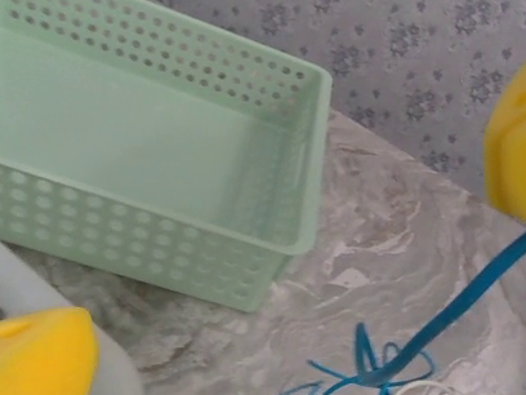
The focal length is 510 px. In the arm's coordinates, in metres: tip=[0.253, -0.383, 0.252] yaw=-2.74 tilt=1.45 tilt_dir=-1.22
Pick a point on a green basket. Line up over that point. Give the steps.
Green basket: at (289, 101)
Where the gripper would land: below the picture
Error right in the picture ≈ 0.014 m
Error up in the picture ≈ 0.408 m
Picture right, in the arm's axes = (cos(yaw), sin(yaw)) = (cos(-2.74), sin(-2.74)) = (-0.920, -0.391)
Picture up, in the arm's axes = (-sin(yaw), cos(yaw)) = (0.391, -0.920)
Move = error right × picture right + error up × picture up = 0.014 × (-0.920, -0.391) + 0.408 × (0.391, -0.920) = (0.147, -0.381) m
New position = tip + move = (0.253, -0.383) + (0.147, -0.381) = (0.400, -0.764) m
Distance to move = √(0.147² + (-0.381)²) = 0.408 m
Lined up before moving (within 0.02 m)? 0.408 ≥ 0.02, so no
